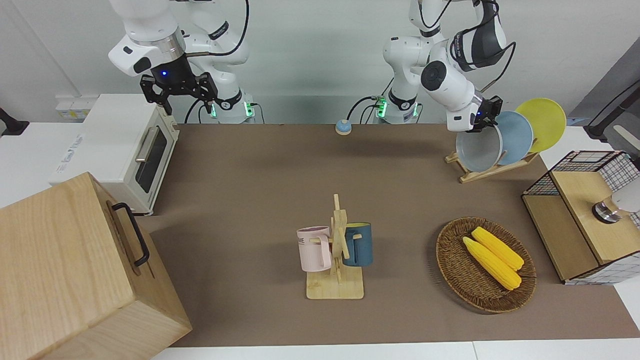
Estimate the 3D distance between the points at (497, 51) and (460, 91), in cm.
11.3
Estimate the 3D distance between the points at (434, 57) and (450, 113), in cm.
16.2
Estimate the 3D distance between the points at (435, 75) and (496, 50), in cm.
14.2
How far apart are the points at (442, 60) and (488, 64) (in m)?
0.11
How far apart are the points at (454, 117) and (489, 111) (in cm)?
14.3
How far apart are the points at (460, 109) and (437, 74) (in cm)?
13.8
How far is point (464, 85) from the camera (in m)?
0.77
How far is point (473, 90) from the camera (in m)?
0.80
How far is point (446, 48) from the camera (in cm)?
77.6
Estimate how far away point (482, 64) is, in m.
0.74
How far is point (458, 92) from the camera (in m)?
0.76
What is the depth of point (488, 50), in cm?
71.0
